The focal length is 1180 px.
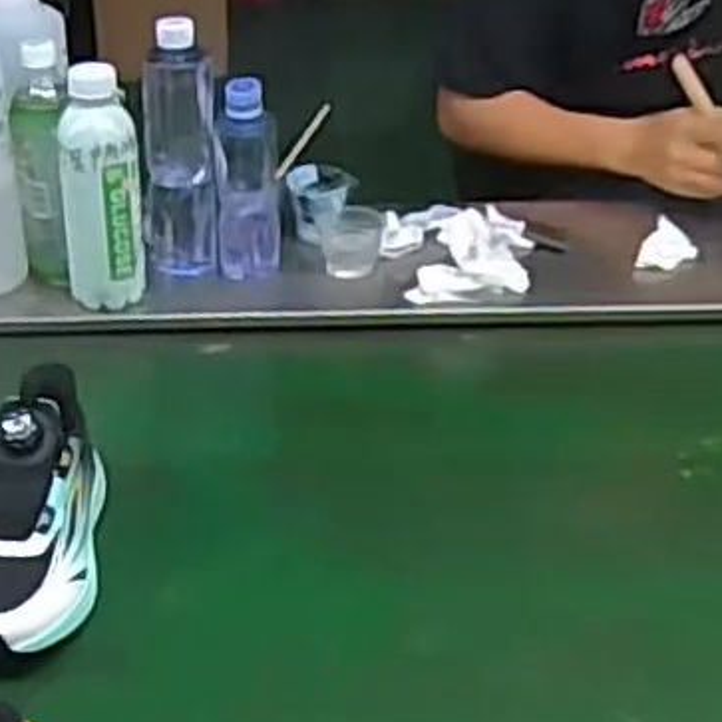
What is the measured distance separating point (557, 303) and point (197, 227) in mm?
344

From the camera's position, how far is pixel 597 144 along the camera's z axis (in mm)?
1271

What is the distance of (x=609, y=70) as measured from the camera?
1.41 metres

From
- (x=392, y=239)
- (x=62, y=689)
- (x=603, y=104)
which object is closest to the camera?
(x=62, y=689)

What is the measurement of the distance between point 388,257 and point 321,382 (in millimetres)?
153

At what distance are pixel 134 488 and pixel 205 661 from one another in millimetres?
323

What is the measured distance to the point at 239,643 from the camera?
764 mm

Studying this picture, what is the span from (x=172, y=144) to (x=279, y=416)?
260 mm

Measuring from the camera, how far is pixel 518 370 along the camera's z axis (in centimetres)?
110.2

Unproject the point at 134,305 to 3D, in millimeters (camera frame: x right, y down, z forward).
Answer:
(-206, -50, 1062)

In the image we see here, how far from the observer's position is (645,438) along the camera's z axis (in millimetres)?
1107

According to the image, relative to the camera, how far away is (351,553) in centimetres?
87.3

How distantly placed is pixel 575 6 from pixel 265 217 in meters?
0.49

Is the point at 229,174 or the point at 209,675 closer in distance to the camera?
the point at 209,675

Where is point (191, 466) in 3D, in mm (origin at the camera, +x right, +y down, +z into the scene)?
(-153, 95, 1053)

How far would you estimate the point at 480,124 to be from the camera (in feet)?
4.38

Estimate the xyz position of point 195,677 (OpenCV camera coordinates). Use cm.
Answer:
(-10.6, 20.3, 73.5)

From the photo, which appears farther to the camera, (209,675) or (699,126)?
(699,126)

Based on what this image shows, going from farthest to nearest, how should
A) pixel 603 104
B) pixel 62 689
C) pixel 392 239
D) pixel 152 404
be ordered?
pixel 603 104 > pixel 392 239 > pixel 152 404 > pixel 62 689

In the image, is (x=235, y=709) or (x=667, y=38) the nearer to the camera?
(x=235, y=709)

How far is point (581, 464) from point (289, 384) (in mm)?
284

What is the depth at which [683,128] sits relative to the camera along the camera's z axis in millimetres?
1226

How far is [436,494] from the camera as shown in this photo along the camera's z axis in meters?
1.11
